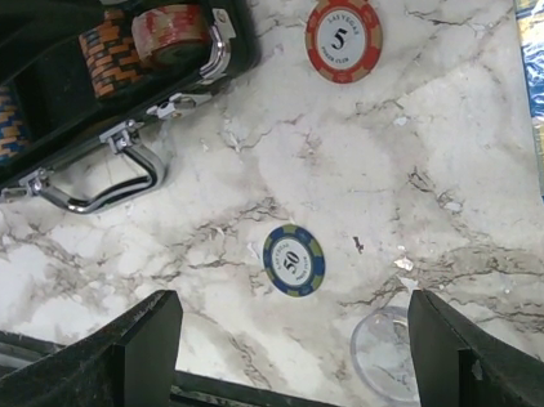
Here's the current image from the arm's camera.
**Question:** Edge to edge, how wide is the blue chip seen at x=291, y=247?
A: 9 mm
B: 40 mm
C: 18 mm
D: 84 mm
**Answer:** B: 40 mm

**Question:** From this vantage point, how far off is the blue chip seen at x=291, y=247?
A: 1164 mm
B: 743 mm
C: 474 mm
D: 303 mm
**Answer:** D: 303 mm

